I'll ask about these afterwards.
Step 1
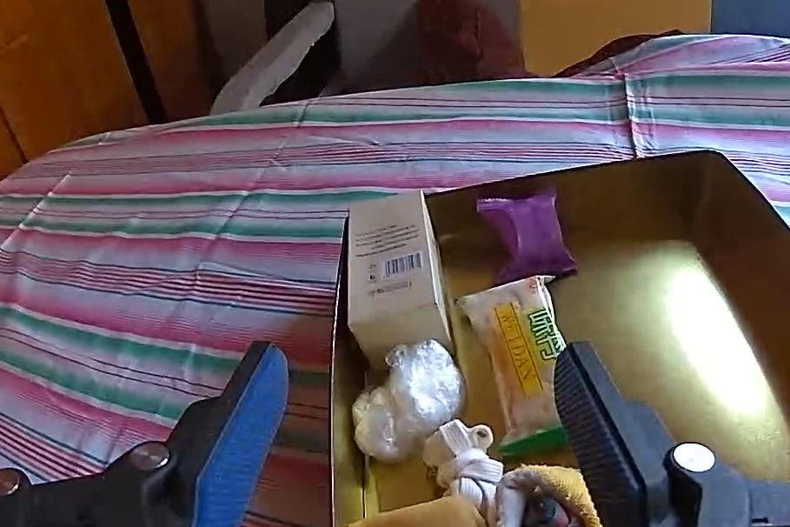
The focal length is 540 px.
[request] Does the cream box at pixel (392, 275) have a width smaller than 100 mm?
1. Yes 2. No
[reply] 1. Yes
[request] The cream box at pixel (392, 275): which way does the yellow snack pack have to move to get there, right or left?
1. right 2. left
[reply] 2. left
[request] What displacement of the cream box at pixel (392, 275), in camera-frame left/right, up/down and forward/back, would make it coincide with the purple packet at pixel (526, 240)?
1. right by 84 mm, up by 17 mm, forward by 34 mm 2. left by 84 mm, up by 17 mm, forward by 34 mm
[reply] 1. right by 84 mm, up by 17 mm, forward by 34 mm
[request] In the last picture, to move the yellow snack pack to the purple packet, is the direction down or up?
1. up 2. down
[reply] 1. up
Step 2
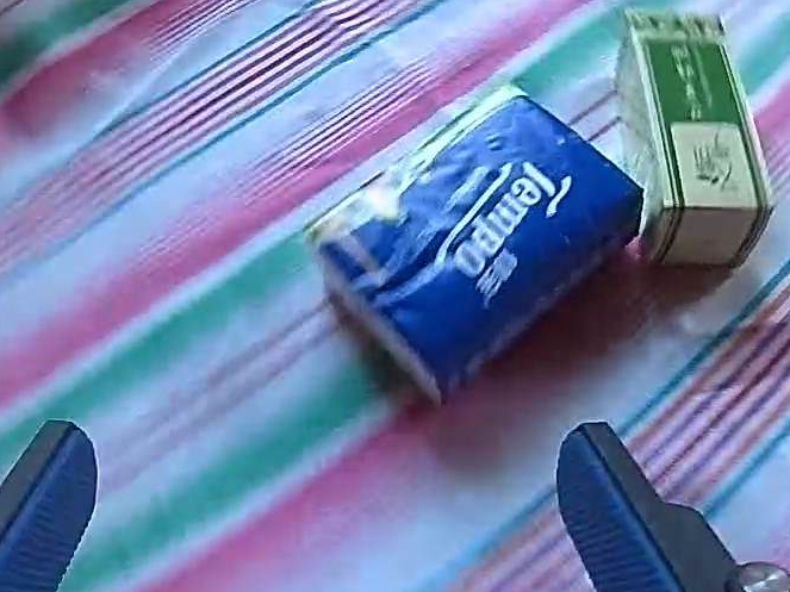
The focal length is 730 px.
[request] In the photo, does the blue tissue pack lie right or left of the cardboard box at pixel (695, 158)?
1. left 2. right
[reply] 1. left
